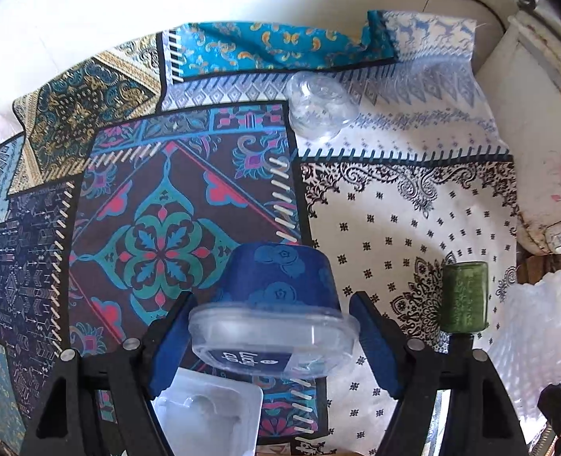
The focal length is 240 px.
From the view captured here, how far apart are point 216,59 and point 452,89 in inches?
8.47

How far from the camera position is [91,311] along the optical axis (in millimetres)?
134

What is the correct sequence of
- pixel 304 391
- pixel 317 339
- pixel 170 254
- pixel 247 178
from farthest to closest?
pixel 247 178 > pixel 170 254 > pixel 304 391 > pixel 317 339

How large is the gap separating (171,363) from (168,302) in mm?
80

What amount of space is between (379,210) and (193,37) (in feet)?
0.787

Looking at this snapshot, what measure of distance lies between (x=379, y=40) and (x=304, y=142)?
0.396ft

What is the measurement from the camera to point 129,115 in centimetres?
19.1

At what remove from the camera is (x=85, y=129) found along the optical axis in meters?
0.183

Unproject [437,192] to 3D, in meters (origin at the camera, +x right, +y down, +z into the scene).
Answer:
(0.146, -0.034, 0.191)

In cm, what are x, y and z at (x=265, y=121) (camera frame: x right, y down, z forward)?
(-1.3, -9.1, 19.5)

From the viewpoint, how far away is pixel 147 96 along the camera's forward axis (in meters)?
0.200

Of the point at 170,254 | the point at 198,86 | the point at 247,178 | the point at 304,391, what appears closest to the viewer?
the point at 304,391

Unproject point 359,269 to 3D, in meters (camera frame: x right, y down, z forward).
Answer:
(0.055, 0.029, 0.162)

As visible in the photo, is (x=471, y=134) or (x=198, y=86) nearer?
(x=471, y=134)

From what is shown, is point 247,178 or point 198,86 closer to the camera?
point 247,178

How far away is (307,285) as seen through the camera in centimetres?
9.8

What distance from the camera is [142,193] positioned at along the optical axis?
166 mm

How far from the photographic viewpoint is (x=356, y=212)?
0.175 metres

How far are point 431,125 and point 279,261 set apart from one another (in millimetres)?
192

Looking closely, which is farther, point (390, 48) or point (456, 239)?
point (456, 239)

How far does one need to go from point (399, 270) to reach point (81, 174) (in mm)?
287

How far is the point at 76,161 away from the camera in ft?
0.560

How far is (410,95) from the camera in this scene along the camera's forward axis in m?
0.163
